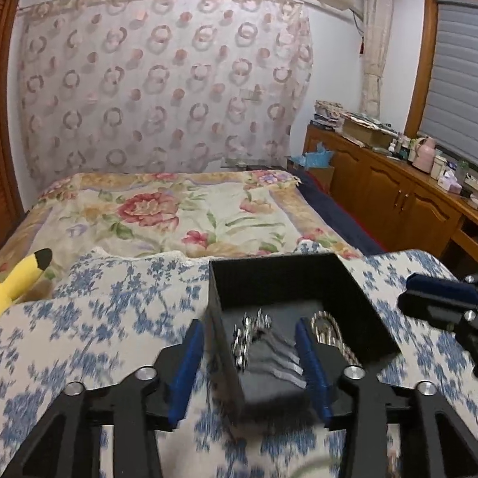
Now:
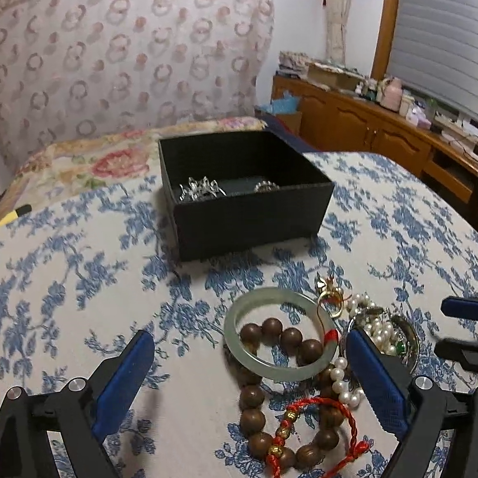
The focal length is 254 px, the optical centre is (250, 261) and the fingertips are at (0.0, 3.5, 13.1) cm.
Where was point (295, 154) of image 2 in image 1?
[358, 290]
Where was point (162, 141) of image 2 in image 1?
[213, 260]
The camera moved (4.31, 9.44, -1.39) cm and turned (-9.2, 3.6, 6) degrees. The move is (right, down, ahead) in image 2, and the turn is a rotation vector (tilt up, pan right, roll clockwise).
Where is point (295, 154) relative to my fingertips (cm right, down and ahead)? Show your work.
In image 1: (358, 290)
Lens distortion: too large to triangulate
Depth by eye ≈ 23.2 cm
Right of the camera ≈ 4.4 cm
Down from the camera ≈ -10.5 cm
Offset = (right, down, depth) - fingertips = (4.4, -10.5, 23.2) - (0.0, 3.5, 13.1) = (4.4, -14.0, 10.1) cm
Between the fingers? no
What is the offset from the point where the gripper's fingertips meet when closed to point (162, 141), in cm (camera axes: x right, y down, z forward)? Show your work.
In image 1: (213, 260)
Lens distortion: too large to triangulate
Depth by eye ≈ 22.6 cm
Right of the camera ≈ -9.0 cm
Down from the camera ≈ -12.2 cm
Offset = (right, down, depth) - fingertips = (-9.0, -12.2, 22.6) - (0.0, 3.5, 13.1) = (-9.0, -15.7, 9.5) cm
Between the fingers? no
